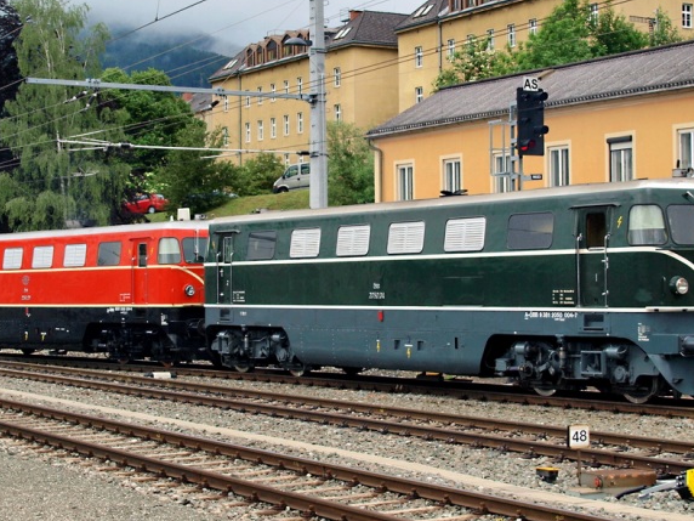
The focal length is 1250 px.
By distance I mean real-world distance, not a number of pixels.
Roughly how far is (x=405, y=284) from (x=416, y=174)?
71.4 ft

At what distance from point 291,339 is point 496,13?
2133 inches

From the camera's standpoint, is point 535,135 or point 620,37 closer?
point 535,135

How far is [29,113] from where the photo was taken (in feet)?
195

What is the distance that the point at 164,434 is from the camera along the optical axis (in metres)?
16.2

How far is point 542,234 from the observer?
64.2 feet

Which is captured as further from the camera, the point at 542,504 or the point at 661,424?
the point at 661,424

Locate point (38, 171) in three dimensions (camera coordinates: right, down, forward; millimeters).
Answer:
(-14497, -4160, 58732)

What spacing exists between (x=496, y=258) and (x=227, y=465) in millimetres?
7488

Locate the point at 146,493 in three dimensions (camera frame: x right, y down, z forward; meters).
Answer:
(-2.04, 2.37, 12.81)

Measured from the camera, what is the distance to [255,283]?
2535cm

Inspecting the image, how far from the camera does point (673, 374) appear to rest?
17896 millimetres

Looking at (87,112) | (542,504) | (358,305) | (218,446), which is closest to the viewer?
(542,504)

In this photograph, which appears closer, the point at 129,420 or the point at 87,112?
the point at 129,420

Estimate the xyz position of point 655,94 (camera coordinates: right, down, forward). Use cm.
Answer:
(861, -463, 3467)

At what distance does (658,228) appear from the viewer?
18205mm

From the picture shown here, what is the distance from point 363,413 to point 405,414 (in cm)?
131

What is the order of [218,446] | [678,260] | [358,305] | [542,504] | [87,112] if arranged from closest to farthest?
[542,504] → [218,446] → [678,260] → [358,305] → [87,112]

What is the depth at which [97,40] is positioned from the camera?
61299 mm

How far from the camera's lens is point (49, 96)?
59670mm

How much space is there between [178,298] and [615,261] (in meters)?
12.9

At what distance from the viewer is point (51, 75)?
194 ft

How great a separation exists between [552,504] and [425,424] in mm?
6217
